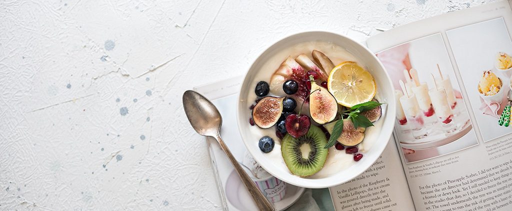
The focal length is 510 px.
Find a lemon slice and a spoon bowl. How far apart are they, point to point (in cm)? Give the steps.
Lemon slice: at (351, 84), depth ≈ 50.4 cm
Spoon bowl: at (201, 113), depth ≈ 53.7 cm
Offset across the image ≈ 15.4 cm
Depth offset = 53.7 - 50.4 = 3.3 cm
Total distance = sqrt(offset across the image^2 + depth offset^2) = sqrt(15.4^2 + 3.3^2) = 15.7 cm
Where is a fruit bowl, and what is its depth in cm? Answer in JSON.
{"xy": [371, 134], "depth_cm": 50.8}
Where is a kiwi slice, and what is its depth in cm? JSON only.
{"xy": [305, 152], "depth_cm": 50.8}
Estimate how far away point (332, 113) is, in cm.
49.2
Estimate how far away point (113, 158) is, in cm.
55.8
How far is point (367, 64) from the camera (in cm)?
51.1
